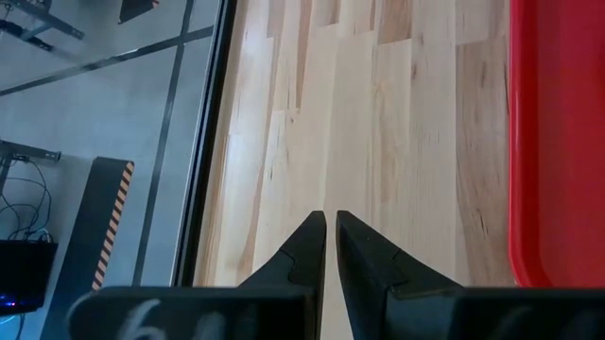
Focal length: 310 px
Tell me the distance between the camera and the point at (232, 72).
A) 0.31 meters
B) 0.47 meters
B)
Is distance camera to the point at (148, 250) smaller than 0.9 meters?
A) Yes
B) No
B)
depth of the point at (60, 39)
A) 2.02 meters
B) 3.27 meters
B)
Please give distance of the point at (60, 39) from the point at (232, 72).
A) 11.80 meters
B) 3.99 meters
C) 20.30 meters
D) 6.87 meters
B)
